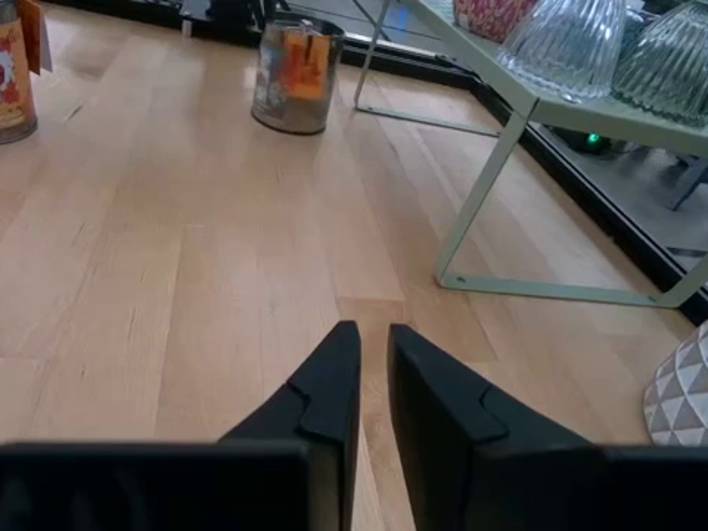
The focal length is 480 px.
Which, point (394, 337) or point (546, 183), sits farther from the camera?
point (546, 183)

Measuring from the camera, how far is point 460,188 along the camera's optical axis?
463 mm

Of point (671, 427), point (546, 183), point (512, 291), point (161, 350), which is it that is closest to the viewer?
point (161, 350)

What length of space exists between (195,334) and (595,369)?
0.801 ft

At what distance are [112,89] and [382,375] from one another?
0.369 metres

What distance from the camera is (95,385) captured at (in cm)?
20.4

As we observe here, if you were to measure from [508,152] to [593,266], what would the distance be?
196 mm

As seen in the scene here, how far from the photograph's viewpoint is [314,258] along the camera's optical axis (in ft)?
1.043

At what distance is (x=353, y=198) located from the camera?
393 mm

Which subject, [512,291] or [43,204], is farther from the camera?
[512,291]

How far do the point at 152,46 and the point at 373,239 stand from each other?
1.265 feet

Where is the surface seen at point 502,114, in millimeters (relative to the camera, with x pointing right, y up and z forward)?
(204, 209, 669)

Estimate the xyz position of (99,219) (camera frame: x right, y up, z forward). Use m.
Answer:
(-0.158, 0.029, 0.289)

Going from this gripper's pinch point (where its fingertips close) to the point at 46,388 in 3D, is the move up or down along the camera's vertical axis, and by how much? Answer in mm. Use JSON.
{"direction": "down", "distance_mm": 34}

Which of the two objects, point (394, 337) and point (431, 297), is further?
point (431, 297)

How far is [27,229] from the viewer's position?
264 mm

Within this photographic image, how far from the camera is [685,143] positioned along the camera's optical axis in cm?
27.1

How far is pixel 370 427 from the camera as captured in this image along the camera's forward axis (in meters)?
0.229

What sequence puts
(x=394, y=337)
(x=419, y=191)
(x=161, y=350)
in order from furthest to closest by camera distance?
(x=419, y=191)
(x=161, y=350)
(x=394, y=337)

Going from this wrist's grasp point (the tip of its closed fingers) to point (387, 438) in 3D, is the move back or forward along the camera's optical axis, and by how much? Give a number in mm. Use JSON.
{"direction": "forward", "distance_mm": 117}

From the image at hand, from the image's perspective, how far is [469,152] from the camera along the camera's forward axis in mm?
543

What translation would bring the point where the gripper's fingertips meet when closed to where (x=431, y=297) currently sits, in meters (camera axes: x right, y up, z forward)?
(0.045, -0.003, 0.210)

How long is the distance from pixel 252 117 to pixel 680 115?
13.57 inches

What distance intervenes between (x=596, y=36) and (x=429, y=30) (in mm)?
150

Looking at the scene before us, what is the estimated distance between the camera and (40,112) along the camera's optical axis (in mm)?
365

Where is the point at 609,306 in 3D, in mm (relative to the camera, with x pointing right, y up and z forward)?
(194, -31, 372)

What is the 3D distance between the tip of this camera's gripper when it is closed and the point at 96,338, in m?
0.173
